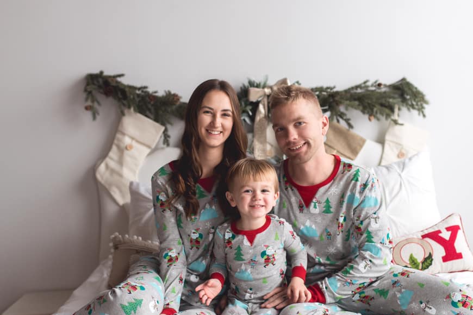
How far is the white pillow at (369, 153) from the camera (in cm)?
234.4
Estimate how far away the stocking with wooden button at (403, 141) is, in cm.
235.2
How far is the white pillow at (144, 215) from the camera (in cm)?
205.3
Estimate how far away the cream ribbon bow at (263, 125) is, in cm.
220.5
